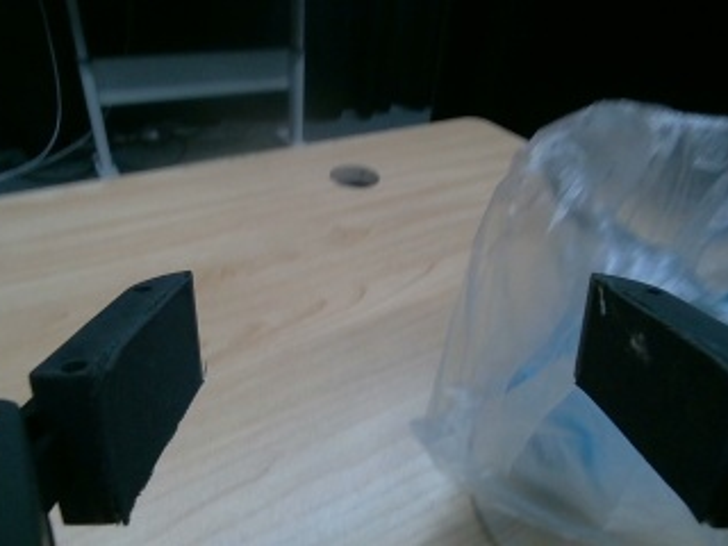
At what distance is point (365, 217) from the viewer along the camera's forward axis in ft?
1.411

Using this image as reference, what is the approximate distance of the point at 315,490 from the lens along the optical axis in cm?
22.9

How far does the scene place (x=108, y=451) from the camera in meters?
0.066

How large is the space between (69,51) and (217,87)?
1.583 ft

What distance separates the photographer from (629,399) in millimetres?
86

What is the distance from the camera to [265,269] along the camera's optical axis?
14.06 inches

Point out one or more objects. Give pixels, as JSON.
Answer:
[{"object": "bag", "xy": [640, 185]}]

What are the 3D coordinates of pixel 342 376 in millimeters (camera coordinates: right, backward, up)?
(-13, -286, -60)

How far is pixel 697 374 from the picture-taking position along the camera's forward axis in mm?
71

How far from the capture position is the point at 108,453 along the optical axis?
2.60 inches

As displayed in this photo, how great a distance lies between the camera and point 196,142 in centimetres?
197.9

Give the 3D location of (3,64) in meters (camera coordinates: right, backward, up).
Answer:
(-1.184, -1.551, 0.684)

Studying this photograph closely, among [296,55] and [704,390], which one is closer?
[704,390]

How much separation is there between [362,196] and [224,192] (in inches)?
4.98

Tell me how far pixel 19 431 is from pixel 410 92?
2.583 m

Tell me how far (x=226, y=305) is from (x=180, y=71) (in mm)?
1616

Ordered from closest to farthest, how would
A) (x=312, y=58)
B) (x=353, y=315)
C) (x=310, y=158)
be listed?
(x=353, y=315) → (x=310, y=158) → (x=312, y=58)

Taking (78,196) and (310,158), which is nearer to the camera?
(78,196)
